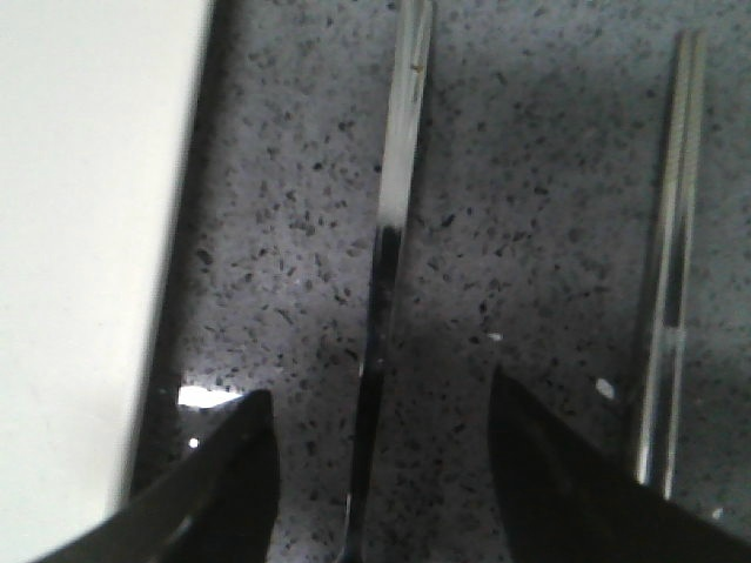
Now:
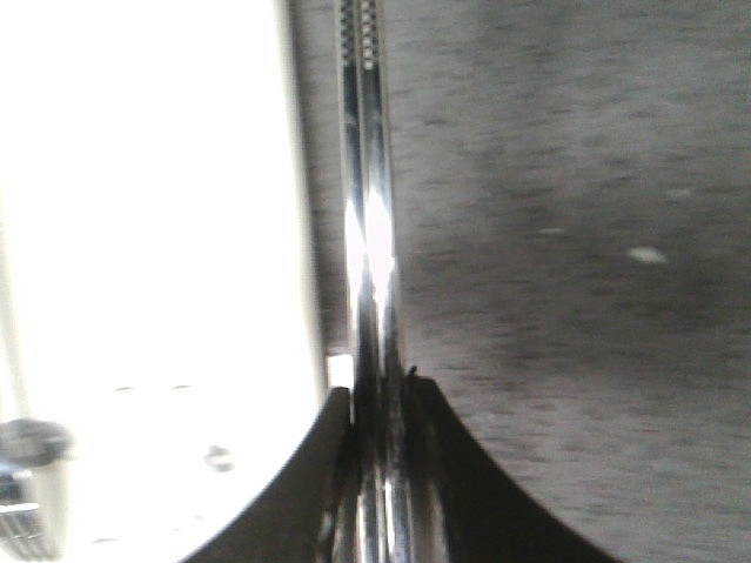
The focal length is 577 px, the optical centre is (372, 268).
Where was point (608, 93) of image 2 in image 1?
[592, 178]
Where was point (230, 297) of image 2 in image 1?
[41, 348]
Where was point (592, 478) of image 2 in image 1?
out of view
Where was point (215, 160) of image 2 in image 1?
[62, 153]
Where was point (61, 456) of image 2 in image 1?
out of view
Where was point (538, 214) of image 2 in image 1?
[484, 312]
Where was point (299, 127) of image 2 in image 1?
[191, 134]
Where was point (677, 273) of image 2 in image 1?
[642, 420]
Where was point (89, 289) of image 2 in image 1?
out of view
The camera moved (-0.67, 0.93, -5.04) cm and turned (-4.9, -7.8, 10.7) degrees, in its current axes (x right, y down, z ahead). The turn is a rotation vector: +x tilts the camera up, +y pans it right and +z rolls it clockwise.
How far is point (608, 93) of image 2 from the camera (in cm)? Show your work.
In image 1: (592, 178)
Lens distortion: small
With the camera's turn undone = (592, 178) rotated by (4.9, 7.8, -10.7) degrees = (665, 69)
Disparity in x = 665 - 608 = 57 px
Pixels from centre = 665 - 372 = 293 px
Depth = (focal length · move right - pixels from centre · move ahead) / disparity = (577 · (-0.67) - 293 · (-5.04)) / 57 = (-386.59 - (-1476.72)) / 57 = 1090.13 / 57 = 19.1 cm
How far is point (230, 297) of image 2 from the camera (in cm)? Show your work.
In image 1: (41, 348)
Lens distortion: small
With the camera's turn undone = (41, 348) rotated by (4.9, 7.8, -10.7) degrees = (155, 343)
Disparity in x = 155 - 230 = -75 px
Pixels from centre = 155 - 372 = -217 px
Depth = (focal length · move right - pixels from centre · move ahead) / disparity = (577 · (-0.67) - (-217) · (-5.04)) / (-75) = (-386.59 - 1093.68) / (-75) = -1480.27 / (-75) = 19.7 cm
